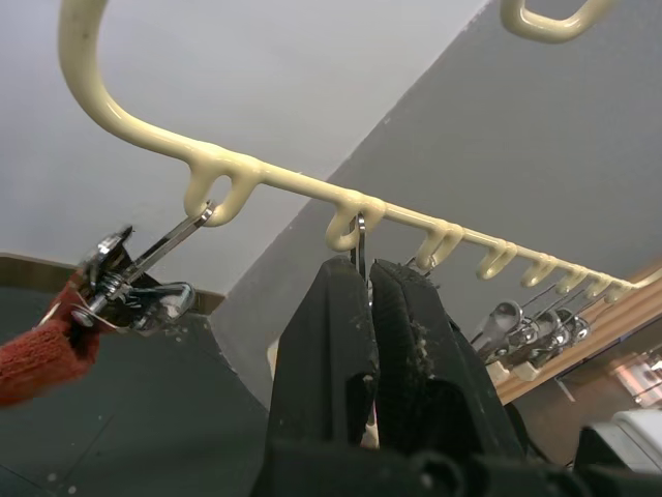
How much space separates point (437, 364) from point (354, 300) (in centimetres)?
1.9

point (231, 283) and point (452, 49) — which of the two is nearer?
point (452, 49)

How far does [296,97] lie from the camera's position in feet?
2.317

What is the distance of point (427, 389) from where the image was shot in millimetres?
63

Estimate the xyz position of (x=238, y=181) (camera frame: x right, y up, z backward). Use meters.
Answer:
(-0.027, 0.019, -0.116)

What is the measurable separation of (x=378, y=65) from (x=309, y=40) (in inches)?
5.88

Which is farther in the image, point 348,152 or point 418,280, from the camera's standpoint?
point 348,152

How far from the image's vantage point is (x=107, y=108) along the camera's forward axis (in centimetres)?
10.0

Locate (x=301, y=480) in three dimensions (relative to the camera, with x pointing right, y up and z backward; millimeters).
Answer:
(-4, -28, -50)

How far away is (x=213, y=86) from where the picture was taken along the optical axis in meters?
0.635

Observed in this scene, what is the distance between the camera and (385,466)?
5.1cm

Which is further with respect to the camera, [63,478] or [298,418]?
[63,478]

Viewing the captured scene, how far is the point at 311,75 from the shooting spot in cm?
68.4

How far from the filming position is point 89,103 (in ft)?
0.321

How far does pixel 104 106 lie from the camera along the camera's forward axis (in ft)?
0.326

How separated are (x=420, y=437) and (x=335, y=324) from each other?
0.023 metres

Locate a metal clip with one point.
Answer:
(357, 236)

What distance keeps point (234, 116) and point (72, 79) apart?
2.090 ft
